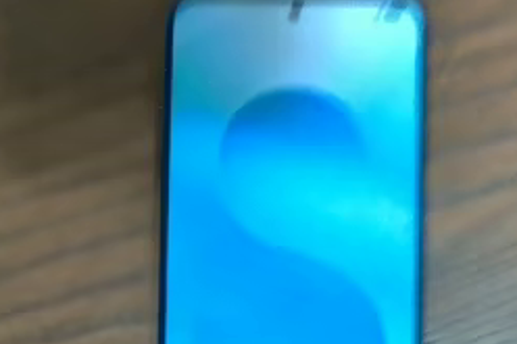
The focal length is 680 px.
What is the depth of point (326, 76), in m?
0.195
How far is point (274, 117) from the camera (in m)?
0.195
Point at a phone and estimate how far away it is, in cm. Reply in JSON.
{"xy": [292, 153], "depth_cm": 19.4}
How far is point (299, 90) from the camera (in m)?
0.195
